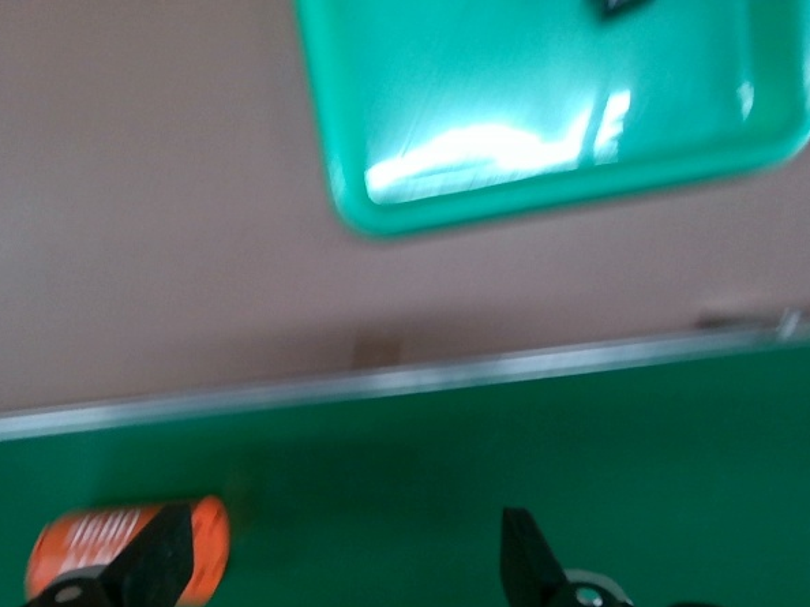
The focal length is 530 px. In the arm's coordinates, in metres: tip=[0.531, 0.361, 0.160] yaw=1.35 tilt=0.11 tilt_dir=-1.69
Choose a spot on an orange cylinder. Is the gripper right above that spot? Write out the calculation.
Orange cylinder: at (85, 539)
Where the gripper would land: (384, 426)
Offset right in the picture ≈ -0.143 m
Offset up in the picture ≈ -0.052 m
Picture right, in the arm's axes = (cos(yaw), sin(yaw)) = (cos(1.35), sin(1.35)) = (0.219, 0.976)
Picture up, in the arm's axes = (-sin(yaw), cos(yaw)) = (-0.976, 0.219)
Move = offset right × picture right + offset up × picture up = -0.143 × (0.219, 0.976) + (-0.052) × (-0.976, 0.219) = (0.019, -0.151) m
Goal = tip + move = (0.531, 0.361) + (0.019, -0.151) = (0.550, 0.210) m
Length of the move = √(0.019² + (-0.151)²) = 0.152 m
Lined up (within 0.02 m)? 0.152 ≥ 0.02, so no
